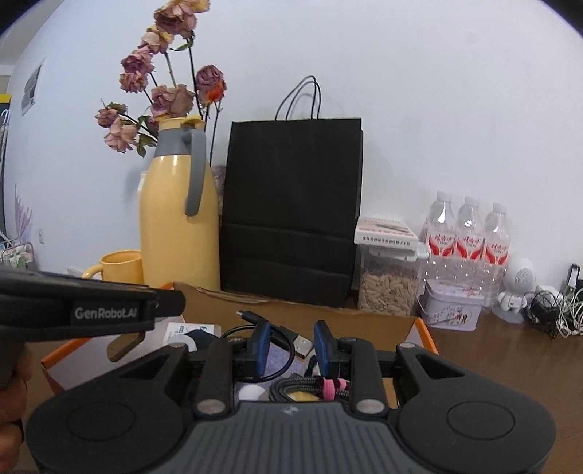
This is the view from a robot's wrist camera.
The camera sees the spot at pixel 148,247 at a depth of 39 centimetres.
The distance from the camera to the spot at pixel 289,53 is 48 centimetres.
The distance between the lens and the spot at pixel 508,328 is 39 centimetres.
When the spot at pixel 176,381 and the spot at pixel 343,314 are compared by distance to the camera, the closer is the spot at pixel 176,381.
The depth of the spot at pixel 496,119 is 38 centimetres.
